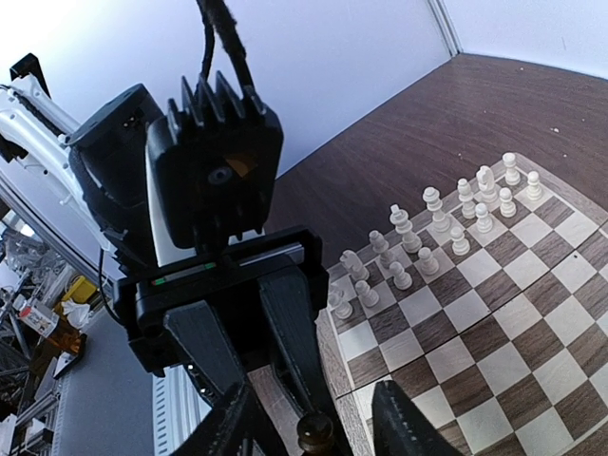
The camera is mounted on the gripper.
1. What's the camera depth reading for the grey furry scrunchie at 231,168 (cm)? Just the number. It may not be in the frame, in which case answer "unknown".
unknown
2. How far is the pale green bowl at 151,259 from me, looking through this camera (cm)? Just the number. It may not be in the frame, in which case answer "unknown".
unknown
3. Checking: how far is pixel 490,353 from my camera right now (cm)? Just the number.
19.5
